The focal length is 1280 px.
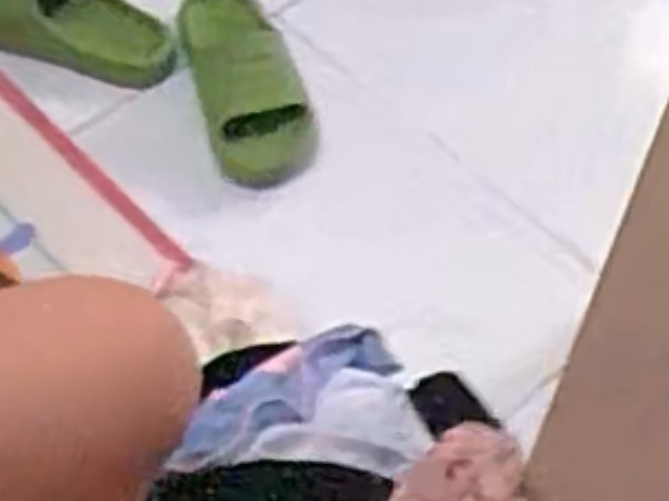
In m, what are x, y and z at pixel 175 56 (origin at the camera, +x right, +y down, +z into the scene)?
(-0.154, -0.188, 1.235)

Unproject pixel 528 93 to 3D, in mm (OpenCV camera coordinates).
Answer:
(202, -163, 1340)

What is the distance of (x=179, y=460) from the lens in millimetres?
780

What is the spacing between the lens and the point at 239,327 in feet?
3.100

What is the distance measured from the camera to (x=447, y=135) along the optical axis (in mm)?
1309

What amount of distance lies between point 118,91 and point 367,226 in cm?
27.8

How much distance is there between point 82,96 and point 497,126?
42.0 centimetres

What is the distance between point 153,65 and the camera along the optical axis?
1235mm

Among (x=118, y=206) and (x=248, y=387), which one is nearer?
(x=248, y=387)

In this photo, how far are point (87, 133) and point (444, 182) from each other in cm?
35.8

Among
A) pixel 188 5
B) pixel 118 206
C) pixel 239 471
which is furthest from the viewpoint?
pixel 188 5

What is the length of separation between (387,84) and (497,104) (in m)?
0.115

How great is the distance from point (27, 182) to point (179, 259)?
7.03 inches

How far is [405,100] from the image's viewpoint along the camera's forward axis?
51.90 inches

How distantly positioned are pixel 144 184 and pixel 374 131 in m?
0.245

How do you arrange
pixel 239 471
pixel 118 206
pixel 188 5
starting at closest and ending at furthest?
pixel 239 471
pixel 118 206
pixel 188 5

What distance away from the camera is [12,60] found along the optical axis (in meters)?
1.259

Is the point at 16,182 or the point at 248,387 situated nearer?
the point at 248,387

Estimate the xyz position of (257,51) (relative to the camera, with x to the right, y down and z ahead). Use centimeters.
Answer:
(-7.4, -19.0, 122.6)

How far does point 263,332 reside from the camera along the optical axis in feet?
3.100

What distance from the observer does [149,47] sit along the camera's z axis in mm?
1231

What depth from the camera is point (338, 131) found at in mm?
1321
